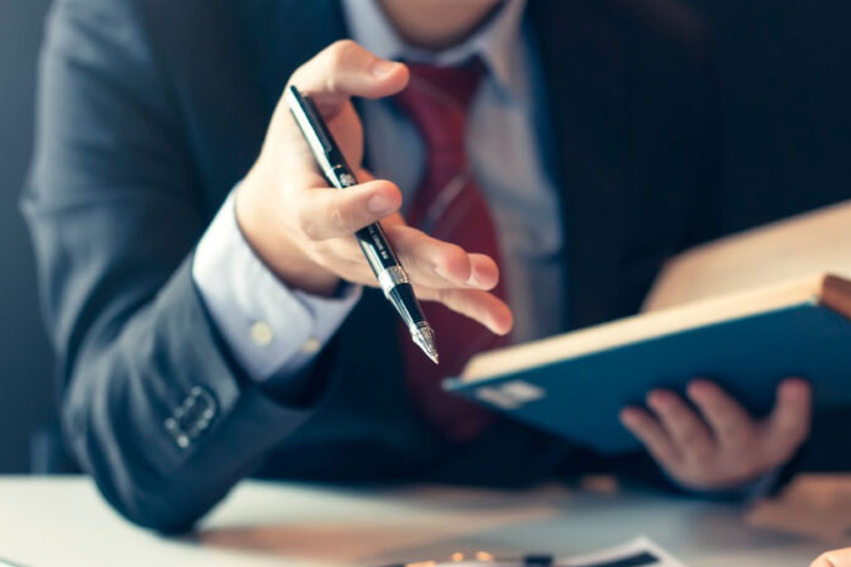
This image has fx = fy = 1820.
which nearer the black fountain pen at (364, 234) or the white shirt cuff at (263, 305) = black fountain pen
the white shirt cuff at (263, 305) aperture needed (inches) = 3.1
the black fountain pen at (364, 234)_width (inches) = 0.4
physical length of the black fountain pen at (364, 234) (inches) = 4.9
